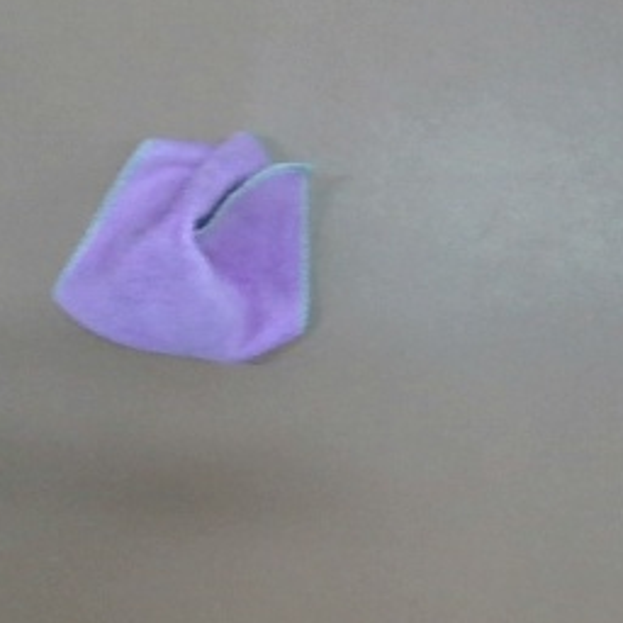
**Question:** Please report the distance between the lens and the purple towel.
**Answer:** 52.1 cm.

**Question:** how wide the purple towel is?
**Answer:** 13.7 cm.

